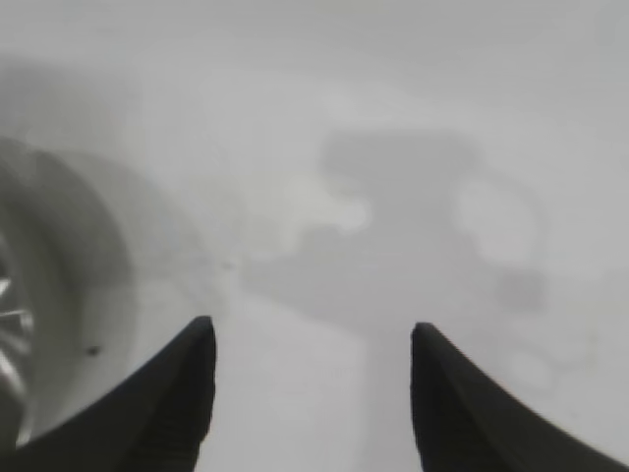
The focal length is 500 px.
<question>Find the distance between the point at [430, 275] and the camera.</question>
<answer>About 30.8 centimetres</answer>
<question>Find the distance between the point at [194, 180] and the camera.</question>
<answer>About 33.0 centimetres</answer>
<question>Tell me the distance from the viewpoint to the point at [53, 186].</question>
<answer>About 34.5 centimetres</answer>
